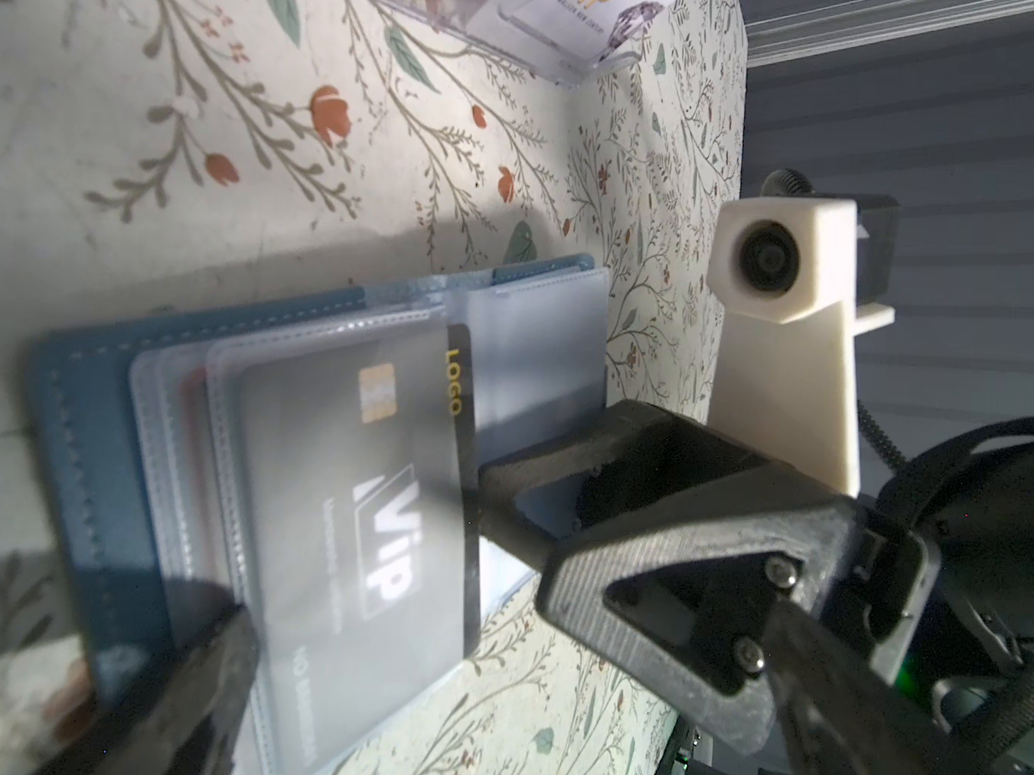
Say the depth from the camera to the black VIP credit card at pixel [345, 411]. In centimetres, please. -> About 10.6 centimetres.
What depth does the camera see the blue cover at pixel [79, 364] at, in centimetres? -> About 7.7 centimetres.
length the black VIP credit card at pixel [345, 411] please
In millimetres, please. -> About 86 millimetres.
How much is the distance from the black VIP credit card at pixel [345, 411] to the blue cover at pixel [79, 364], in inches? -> About 1.7 inches.
